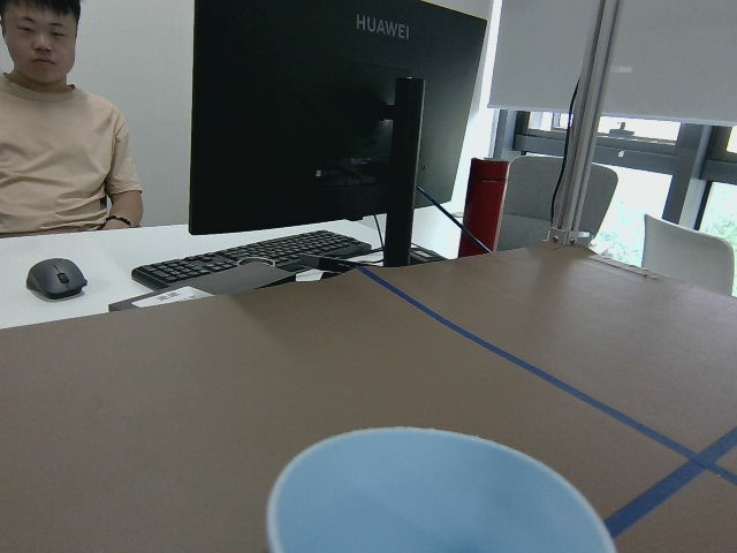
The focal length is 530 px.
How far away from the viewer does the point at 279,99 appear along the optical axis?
64.6 centimetres

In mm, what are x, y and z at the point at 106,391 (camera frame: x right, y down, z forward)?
(-183, 82, 371)

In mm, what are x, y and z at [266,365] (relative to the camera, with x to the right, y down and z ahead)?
(-81, 72, 421)

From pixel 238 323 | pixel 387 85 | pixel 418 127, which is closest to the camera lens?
pixel 238 323

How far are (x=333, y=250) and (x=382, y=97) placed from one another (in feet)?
1.153

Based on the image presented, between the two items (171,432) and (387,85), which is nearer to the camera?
(171,432)

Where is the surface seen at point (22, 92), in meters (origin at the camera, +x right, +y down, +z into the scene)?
(-0.962, -0.505, 1.469)

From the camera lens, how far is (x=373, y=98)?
74.9 centimetres

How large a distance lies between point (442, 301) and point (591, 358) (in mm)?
166

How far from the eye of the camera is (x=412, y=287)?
0.620 meters

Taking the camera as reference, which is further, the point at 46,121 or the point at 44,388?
the point at 46,121

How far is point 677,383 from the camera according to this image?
448mm

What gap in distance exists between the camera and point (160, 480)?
0.292 m

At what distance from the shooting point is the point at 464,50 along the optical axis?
0.865m

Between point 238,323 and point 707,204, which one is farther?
point 707,204

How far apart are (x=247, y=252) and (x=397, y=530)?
0.822m

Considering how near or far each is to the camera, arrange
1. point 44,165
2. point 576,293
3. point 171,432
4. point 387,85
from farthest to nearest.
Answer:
point 44,165
point 387,85
point 576,293
point 171,432

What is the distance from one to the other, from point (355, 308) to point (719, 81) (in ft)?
5.556

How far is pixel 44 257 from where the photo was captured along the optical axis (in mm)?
915

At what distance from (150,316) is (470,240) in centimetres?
54.6

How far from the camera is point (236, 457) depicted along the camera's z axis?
12.36 inches

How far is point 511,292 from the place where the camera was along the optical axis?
0.633 meters

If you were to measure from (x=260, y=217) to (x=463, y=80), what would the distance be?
17.26 inches
